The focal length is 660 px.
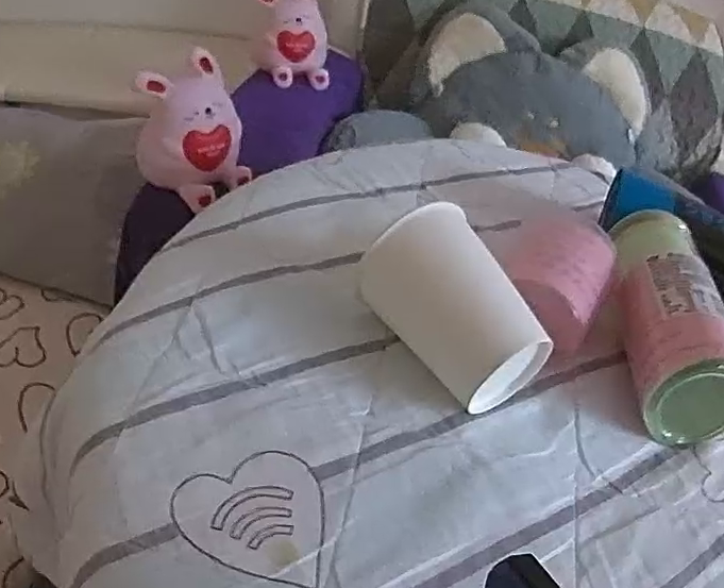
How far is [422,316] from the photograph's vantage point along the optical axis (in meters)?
0.313

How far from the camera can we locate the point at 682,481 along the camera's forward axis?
12.23 inches

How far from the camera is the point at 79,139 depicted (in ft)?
3.245

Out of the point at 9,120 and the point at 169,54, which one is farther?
the point at 169,54

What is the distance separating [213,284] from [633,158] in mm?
839

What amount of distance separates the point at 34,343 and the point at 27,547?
0.534 m

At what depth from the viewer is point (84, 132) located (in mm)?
1006

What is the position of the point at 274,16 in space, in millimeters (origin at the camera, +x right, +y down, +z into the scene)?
(-111, -416, 915)

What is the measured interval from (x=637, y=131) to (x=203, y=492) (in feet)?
3.144

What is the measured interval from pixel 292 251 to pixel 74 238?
65.4cm

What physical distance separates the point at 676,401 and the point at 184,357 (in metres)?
0.256

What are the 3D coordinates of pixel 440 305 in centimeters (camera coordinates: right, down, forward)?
(3.7, 0.5, 30.7)

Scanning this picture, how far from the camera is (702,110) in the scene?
102.1cm

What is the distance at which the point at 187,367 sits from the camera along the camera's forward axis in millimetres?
311

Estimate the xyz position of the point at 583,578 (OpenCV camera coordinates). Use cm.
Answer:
(10.3, 11.9, 25.9)

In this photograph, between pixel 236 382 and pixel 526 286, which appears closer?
pixel 236 382

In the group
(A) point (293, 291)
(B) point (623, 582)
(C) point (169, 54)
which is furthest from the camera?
(C) point (169, 54)

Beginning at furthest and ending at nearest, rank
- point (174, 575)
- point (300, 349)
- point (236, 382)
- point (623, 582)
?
point (300, 349)
point (236, 382)
point (623, 582)
point (174, 575)

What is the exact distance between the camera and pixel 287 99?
35.47 inches

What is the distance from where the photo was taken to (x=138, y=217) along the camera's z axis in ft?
2.245

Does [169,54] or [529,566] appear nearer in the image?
[529,566]

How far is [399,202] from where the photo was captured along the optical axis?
459mm

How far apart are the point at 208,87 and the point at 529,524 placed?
53.8 cm
